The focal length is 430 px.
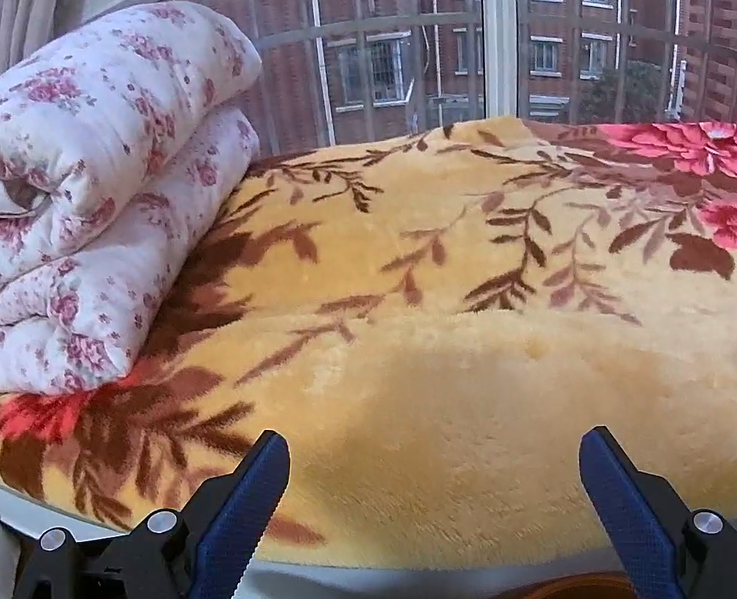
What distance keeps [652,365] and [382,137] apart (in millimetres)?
760

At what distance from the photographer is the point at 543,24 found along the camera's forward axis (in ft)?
2.187

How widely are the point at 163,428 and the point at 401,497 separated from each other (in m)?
0.170

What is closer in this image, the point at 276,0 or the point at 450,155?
the point at 450,155

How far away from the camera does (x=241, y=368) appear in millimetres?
308

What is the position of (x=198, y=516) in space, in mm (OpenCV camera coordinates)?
(-37, 43, 75)

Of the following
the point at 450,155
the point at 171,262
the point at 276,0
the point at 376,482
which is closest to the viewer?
the point at 376,482

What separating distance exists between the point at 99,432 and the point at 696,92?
116.6 centimetres

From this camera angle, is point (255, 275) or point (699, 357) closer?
point (699, 357)

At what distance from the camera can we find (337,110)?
84.8cm

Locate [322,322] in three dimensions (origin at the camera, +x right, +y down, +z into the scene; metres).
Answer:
(-0.038, 0.019, 0.352)

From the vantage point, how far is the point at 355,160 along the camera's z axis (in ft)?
2.160

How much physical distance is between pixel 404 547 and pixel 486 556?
1.84 inches

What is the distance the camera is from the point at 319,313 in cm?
37.5

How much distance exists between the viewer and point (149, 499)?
0.755 ft

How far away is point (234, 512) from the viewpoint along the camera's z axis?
0.080 meters

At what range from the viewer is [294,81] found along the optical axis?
2.665ft

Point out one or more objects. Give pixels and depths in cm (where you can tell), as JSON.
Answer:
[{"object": "yellow plush blanket", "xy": [504, 361], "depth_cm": 28.2}, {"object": "folded floral quilt", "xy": [58, 201]}]
